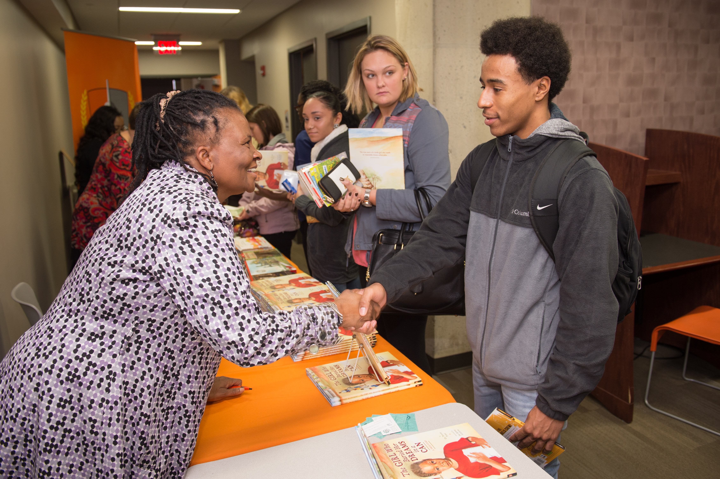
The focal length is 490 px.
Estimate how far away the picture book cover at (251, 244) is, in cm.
325.0
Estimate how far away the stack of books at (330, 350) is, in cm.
176.3
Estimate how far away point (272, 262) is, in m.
2.709
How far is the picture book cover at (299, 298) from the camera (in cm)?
209.2
